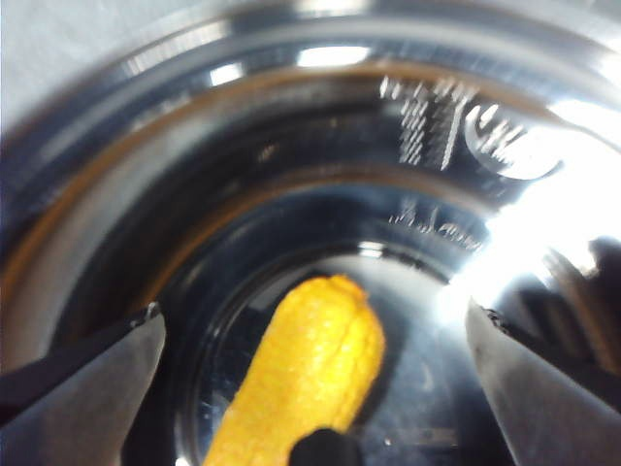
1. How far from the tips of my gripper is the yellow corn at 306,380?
0.023 meters
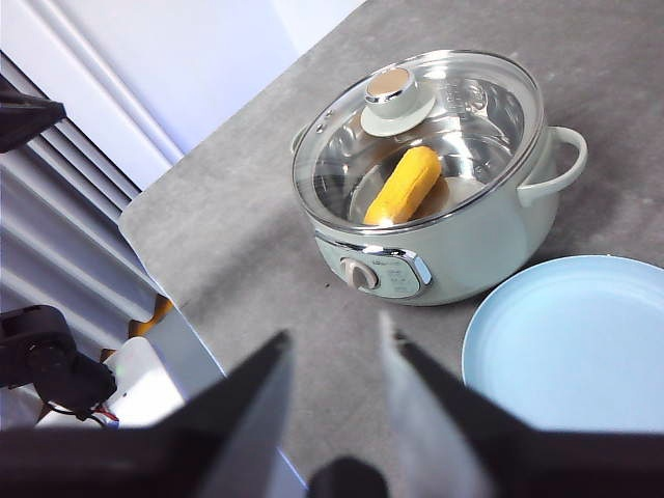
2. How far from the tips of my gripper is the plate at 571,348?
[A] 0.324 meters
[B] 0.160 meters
A
